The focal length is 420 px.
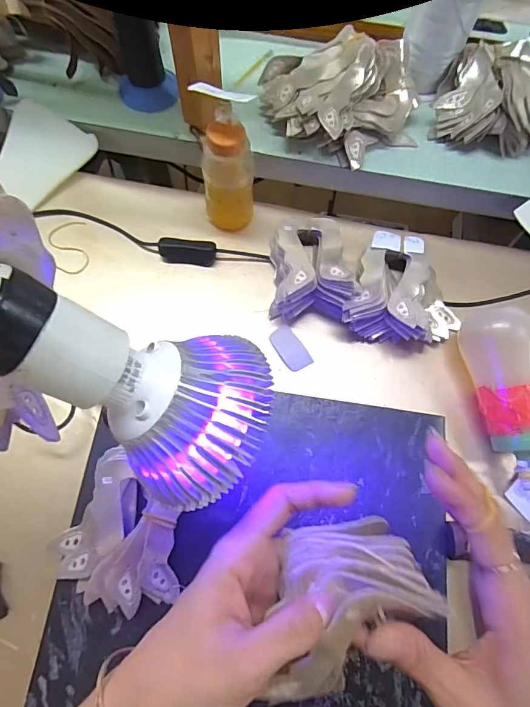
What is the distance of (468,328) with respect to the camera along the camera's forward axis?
1.320 feet

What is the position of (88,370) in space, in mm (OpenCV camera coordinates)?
(-66, 6, 157)

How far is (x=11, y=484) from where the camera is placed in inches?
14.64

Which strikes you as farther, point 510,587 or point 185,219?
point 185,219

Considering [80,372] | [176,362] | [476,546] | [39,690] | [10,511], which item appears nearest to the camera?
[80,372]

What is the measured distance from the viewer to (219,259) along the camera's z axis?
18.24 inches

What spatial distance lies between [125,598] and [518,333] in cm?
39.5

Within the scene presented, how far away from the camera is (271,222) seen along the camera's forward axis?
0.48m

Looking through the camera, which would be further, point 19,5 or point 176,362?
point 19,5

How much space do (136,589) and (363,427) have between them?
0.23m

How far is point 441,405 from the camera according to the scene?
411 millimetres

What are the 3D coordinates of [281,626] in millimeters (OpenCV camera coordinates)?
(7, 121, 187)

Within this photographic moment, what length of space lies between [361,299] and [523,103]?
283 millimetres

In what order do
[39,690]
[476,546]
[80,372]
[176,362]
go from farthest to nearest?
1. [39,690]
2. [476,546]
3. [176,362]
4. [80,372]

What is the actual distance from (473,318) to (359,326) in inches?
4.18

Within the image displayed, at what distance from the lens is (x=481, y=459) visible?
0.39 metres

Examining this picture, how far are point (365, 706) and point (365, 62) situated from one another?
0.58 meters

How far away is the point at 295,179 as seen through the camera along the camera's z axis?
51.8cm

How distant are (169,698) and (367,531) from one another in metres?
0.12

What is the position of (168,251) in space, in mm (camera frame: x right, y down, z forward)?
(-103, -109, 449)

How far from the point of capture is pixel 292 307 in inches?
16.50

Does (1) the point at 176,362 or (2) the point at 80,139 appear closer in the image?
(1) the point at 176,362

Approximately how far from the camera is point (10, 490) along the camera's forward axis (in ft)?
1.22
